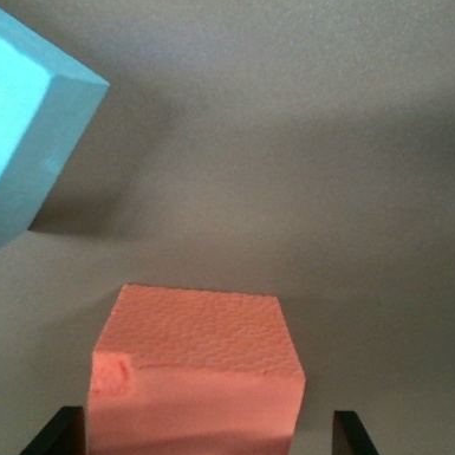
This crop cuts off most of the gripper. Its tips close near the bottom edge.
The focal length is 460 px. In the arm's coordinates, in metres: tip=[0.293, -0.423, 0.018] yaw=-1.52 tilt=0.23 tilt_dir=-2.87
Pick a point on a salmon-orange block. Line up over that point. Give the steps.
Salmon-orange block: at (193, 365)
Going straight down, the gripper lands at: (208, 437)
Gap right in the picture ~ -0.003 m
Gap up in the picture ~ 0.046 m
Picture right, in the arm's axes = (cos(yaw), sin(yaw)) = (cos(-1.52), sin(-1.52)) = (0.051, -0.999)
Picture up, in the arm's axes = (-sin(yaw), cos(yaw)) = (0.999, 0.051)
Move = gap right * picture right + gap up * picture up = -0.003 * (0.051, -0.999) + 0.046 * (0.999, 0.051) = (0.046, 0.005) m
New position = tip + move = (0.293, -0.423) + (0.046, 0.005) = (0.339, -0.418) m
Length of the move = sqrt(0.046**2 + 0.005**2) = 0.046 m
Already lined up (within 0.02 m)? 0.046 >= 0.02, so no
